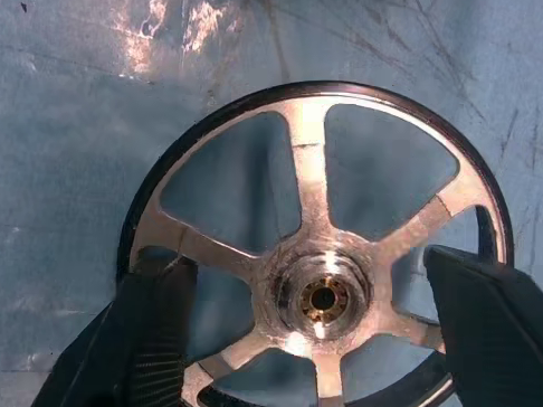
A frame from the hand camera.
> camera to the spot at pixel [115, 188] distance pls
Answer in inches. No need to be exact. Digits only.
4
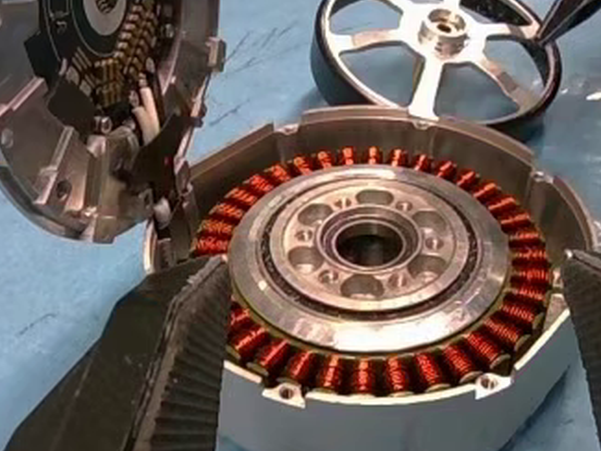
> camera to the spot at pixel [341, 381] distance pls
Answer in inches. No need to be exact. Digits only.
5
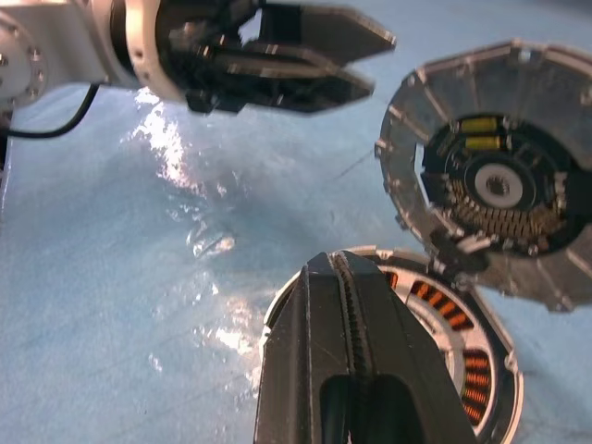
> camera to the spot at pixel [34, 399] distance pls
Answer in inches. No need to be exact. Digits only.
7
